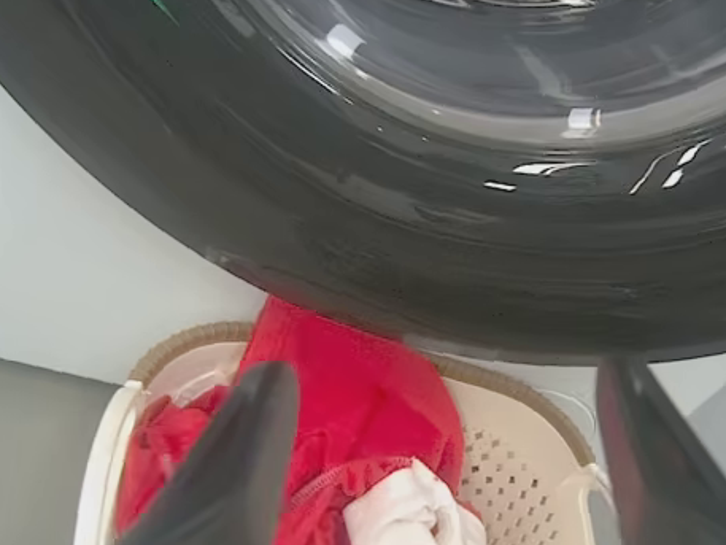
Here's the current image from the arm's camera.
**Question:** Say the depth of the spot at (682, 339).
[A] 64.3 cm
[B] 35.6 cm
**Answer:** B

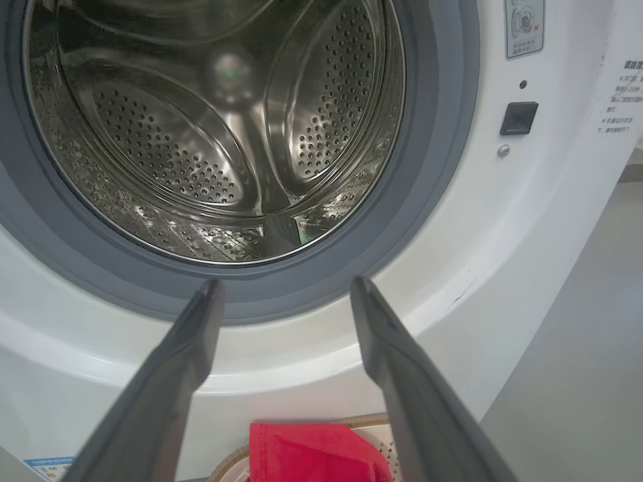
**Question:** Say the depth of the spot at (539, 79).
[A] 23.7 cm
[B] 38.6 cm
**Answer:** A

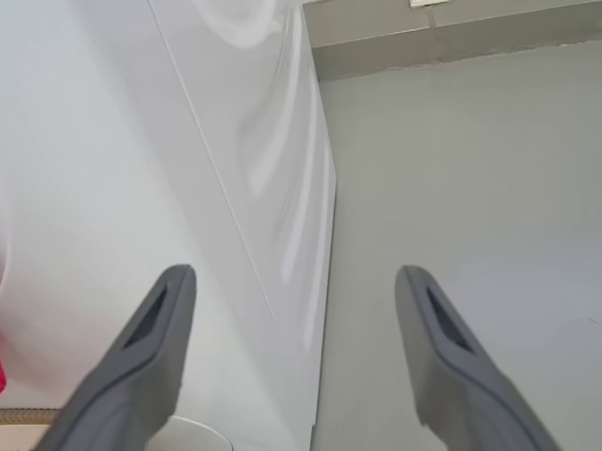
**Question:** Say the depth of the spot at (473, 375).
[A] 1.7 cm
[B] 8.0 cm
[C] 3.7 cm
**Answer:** B

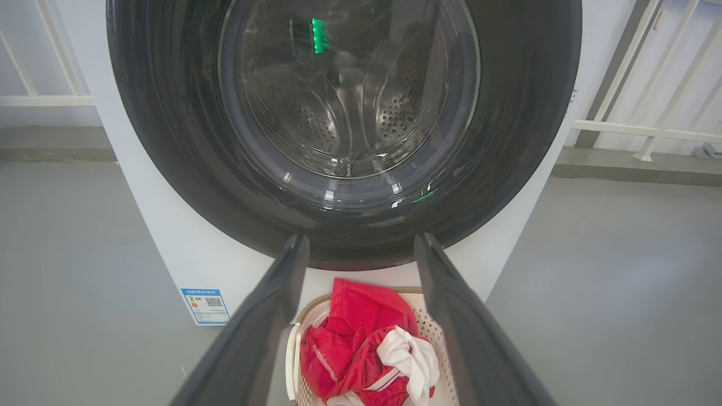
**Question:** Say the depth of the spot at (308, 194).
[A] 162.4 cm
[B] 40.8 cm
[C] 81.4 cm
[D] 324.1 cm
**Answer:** B

